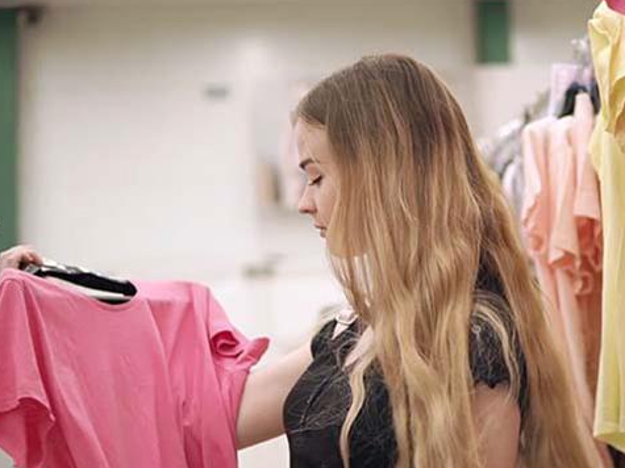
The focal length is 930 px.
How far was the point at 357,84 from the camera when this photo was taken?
137 centimetres

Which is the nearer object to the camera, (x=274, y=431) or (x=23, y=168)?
(x=274, y=431)

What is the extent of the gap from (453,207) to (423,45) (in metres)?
3.86

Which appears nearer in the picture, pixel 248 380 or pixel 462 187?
pixel 462 187

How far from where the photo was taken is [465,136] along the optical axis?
4.49 feet

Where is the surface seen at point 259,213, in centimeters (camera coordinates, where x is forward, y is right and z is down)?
(490, -28, -11)

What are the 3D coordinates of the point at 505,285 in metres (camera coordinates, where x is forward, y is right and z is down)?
(1.32, 0.28, 0.07)

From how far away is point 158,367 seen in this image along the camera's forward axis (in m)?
1.64

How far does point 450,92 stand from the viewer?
1.37m

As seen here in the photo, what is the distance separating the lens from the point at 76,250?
4947 mm

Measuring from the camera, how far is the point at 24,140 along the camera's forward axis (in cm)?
503

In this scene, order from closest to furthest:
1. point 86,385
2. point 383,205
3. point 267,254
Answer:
point 383,205 < point 86,385 < point 267,254

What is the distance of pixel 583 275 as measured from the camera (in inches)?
72.1

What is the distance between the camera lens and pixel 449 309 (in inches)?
49.7

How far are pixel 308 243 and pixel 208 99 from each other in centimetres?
95

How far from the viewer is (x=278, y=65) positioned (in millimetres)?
5021

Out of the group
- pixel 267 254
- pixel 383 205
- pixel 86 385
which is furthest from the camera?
pixel 267 254

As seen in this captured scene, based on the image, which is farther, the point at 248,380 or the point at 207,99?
the point at 207,99

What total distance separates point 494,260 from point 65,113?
405 cm

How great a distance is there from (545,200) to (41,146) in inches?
144

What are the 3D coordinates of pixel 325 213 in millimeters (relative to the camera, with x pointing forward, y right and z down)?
(1394, 20, -31)

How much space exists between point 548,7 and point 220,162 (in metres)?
1.97

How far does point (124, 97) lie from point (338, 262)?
3.82 meters
